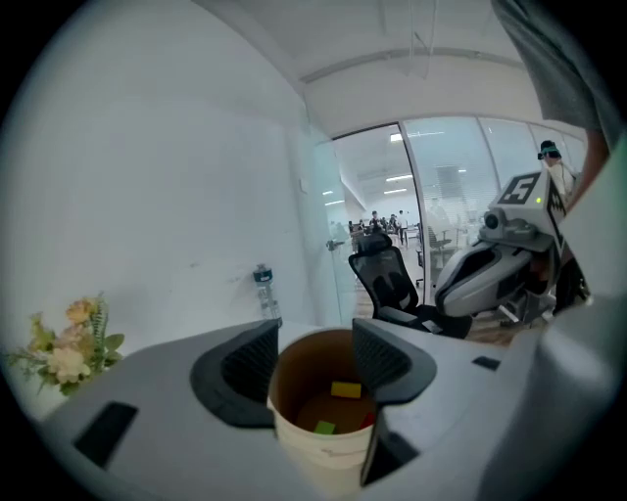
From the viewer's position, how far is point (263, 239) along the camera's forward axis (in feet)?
1.98

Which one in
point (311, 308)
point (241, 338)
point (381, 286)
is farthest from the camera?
point (381, 286)

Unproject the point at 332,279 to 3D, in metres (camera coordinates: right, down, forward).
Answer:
(0.168, 0.269, 1.297)

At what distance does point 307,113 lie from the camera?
118.1cm

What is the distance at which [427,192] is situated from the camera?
4.513ft

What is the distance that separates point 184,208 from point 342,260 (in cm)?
136.8

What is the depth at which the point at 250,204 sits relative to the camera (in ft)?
1.81

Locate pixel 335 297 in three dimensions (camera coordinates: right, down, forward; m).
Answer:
(0.201, 0.450, 1.314)

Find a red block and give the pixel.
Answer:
(368, 418)

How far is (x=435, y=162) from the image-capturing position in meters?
1.28

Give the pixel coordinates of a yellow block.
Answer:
(346, 388)

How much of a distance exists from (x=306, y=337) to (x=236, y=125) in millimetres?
785

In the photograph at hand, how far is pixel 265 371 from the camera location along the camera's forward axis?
0.07m

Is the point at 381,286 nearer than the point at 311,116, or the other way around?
the point at 381,286

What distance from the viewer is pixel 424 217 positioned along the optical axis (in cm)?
143.1

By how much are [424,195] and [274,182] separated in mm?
1639

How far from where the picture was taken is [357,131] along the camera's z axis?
5.091ft

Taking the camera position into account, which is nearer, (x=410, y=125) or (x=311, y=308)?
(x=311, y=308)

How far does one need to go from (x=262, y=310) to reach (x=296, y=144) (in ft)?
3.56

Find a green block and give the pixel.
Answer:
(324, 427)
